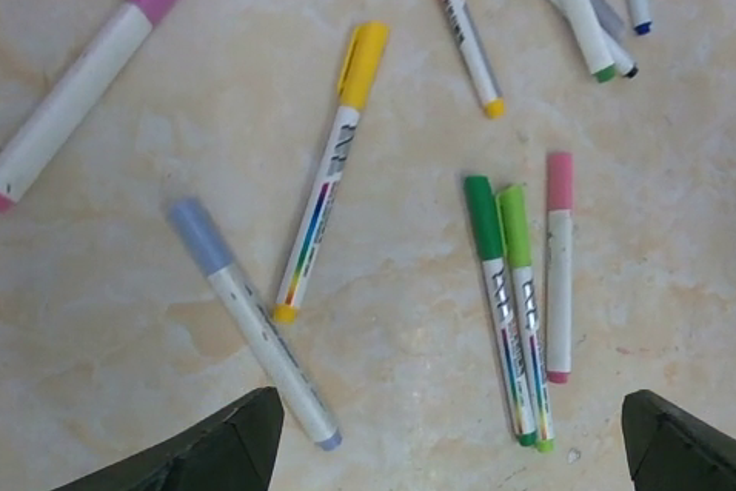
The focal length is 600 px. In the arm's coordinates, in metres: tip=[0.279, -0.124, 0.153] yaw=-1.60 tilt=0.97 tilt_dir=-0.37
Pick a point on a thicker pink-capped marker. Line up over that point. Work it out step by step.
Thicker pink-capped marker: pixel (79, 90)
Spot straight below the gripper: (325, 376)
Gap right in the image ≈ -0.097 m
Gap up in the image ≈ 0.110 m
Image right, in the arm's axes = (cos(yaw), sin(yaw)) = (cos(-1.60), sin(-1.60)) = (-0.029, -1.000)
Image up, in the arm's axes = (-sin(yaw), cos(yaw)) = (1.000, -0.029)
Move = gap right × image right + gap up × image up = -0.097 × (-0.029, -1.000) + 0.110 × (1.000, -0.029) = (0.113, 0.094) m
Goal = tip + move = (0.279, -0.124) + (0.113, 0.094) = (0.392, -0.030) m
Distance to move = √(0.113² + 0.094²) = 0.147 m
Lined up already (within 0.02 m)? 0.147 ≥ 0.02, so no
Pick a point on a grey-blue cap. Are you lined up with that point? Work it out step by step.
Grey-blue cap: pixel (196, 234)
Spot straight below the gripper: (325, 376)
Gap right in the image ≈ -0.056 m
Gap up in the image ≈ 0.059 m
Image right, in the arm's axes = (cos(yaw), sin(yaw)) = (cos(-1.60), sin(-1.60)) = (-0.029, -1.000)
Image up, in the arm's axes = (-sin(yaw), cos(yaw)) = (1.000, -0.029)
Move = gap right × image right + gap up × image up = -0.056 × (-0.029, -1.000) + 0.059 × (1.000, -0.029) = (0.061, 0.054) m
Goal = tip + move = (0.279, -0.124) + (0.061, 0.054) = (0.340, -0.070) m
Distance to move = √(0.061² + 0.054²) = 0.081 m
Lined up (within 0.02 m)? 0.081 ≥ 0.02, so no
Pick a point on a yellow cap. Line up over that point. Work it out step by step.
Yellow cap: pixel (362, 59)
Spot straight below the gripper: (325, 376)
Gap right in the image ≈ 0.012 m
Gap up in the image ≈ 0.141 m
Image right, in the arm's axes = (cos(yaw), sin(yaw)) = (cos(-1.60), sin(-1.60)) = (-0.029, -1.000)
Image up, in the arm's axes = (-sin(yaw), cos(yaw)) = (1.000, -0.029)
Move = gap right × image right + gap up × image up = 0.012 × (-0.029, -1.000) + 0.141 × (1.000, -0.029) = (0.141, -0.016) m
Goal = tip + move = (0.279, -0.124) + (0.141, -0.016) = (0.420, -0.140) m
Distance to move = √(0.141² + (-0.016)²) = 0.142 m
Lined up already (within 0.02 m)? 0.142 ≥ 0.02, so no
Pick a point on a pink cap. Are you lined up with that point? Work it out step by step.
Pink cap: pixel (559, 177)
Spot straight below the gripper: (325, 376)
Gap right in the image ≈ 0.121 m
Gap up in the image ≈ 0.102 m
Image right, in the arm's axes = (cos(yaw), sin(yaw)) = (cos(-1.60), sin(-1.60)) = (-0.029, -1.000)
Image up, in the arm's axes = (-sin(yaw), cos(yaw)) = (1.000, -0.029)
Move = gap right × image right + gap up × image up = 0.121 × (-0.029, -1.000) + 0.102 × (1.000, -0.029) = (0.098, -0.124) m
Goal = tip + move = (0.279, -0.124) + (0.098, -0.124) = (0.377, -0.248) m
Distance to move = √(0.098² + (-0.124)²) = 0.158 m
Lined up (within 0.02 m)? 0.158 ≥ 0.02, so no
